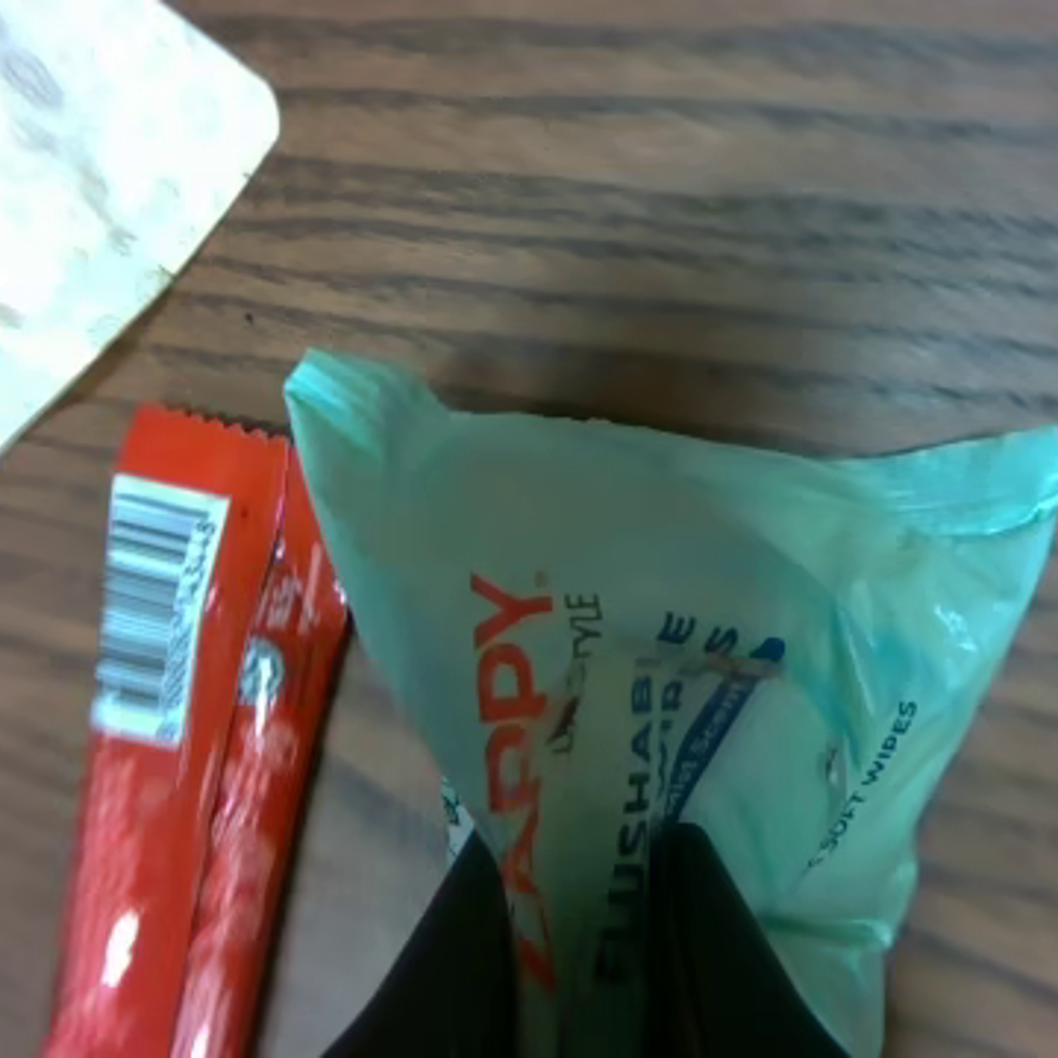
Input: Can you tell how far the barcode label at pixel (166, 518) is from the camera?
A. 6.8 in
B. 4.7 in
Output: B
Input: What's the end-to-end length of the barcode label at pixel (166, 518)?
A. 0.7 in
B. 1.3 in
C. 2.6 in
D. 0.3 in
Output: B
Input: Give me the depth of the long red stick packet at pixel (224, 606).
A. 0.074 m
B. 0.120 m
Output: B
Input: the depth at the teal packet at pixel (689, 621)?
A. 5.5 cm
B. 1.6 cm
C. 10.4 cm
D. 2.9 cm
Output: C
